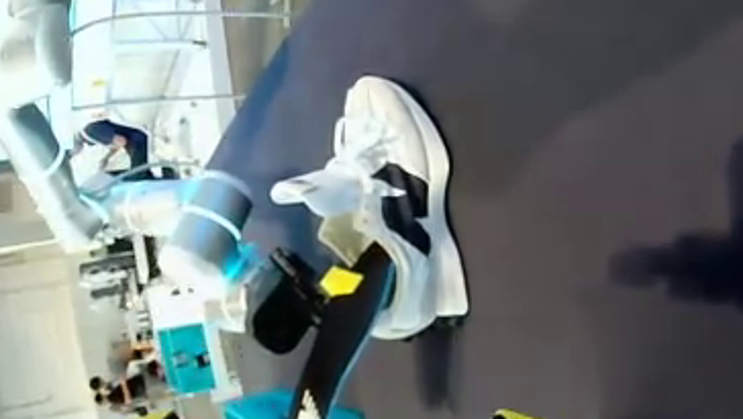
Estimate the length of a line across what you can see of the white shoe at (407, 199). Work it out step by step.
True size ≈ 14.6 cm
Opposite edges: (337, 252), (450, 168)
Size in pixels = sqrt((450 - 337)^2 + (252 - 168)^2) = 141 px
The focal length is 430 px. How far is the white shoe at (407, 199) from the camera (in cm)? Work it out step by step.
Depth = focal length * true size / size in pixels = 430 * 14.6 / 141 = 44.5 cm
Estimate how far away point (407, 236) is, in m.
0.416
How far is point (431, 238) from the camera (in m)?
0.432
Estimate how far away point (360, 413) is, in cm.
65.8
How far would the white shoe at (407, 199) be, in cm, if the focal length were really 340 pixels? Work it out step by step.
Depth = focal length * true size / size in pixels = 340 * 14.6 / 141 = 35.2 cm
